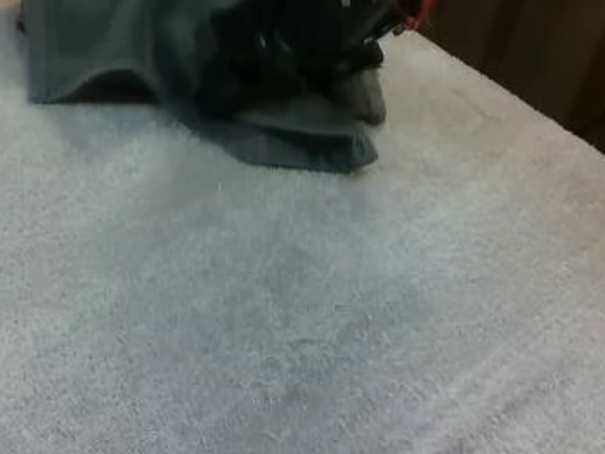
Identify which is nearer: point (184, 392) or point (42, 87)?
point (184, 392)

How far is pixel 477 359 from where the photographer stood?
0.577 metres

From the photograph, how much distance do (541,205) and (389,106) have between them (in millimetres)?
129

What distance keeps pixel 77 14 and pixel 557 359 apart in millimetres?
351

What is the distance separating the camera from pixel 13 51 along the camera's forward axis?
0.704 m

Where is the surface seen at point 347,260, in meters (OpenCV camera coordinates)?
(0.026, 0.020, 0.617)

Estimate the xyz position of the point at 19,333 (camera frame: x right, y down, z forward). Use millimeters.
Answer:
(-142, 54, 527)

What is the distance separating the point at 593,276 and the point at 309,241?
177 mm

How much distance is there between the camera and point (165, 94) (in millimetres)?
664

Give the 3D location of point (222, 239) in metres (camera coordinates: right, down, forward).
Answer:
(-0.046, 0.007, 0.609)

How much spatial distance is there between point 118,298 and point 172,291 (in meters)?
0.030

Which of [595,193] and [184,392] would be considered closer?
[184,392]

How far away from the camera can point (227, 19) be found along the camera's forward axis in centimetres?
62.1

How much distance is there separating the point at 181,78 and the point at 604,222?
0.943 ft

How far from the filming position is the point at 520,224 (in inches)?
26.56

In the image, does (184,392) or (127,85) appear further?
(127,85)

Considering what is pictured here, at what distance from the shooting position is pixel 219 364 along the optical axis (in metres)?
0.538

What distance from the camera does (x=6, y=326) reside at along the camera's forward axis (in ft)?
1.733

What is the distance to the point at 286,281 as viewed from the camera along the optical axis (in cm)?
59.3

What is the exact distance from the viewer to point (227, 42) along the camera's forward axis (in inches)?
24.65

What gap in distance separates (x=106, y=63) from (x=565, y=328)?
1.040 feet
